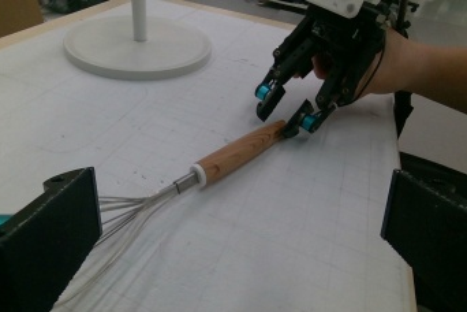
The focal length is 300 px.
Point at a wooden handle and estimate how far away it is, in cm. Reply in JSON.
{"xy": [220, 163], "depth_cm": 24.7}
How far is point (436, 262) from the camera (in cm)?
7.6
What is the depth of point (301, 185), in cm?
26.1
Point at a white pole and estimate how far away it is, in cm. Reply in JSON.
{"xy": [139, 32], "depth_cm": 42.2}
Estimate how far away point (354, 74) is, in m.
0.27
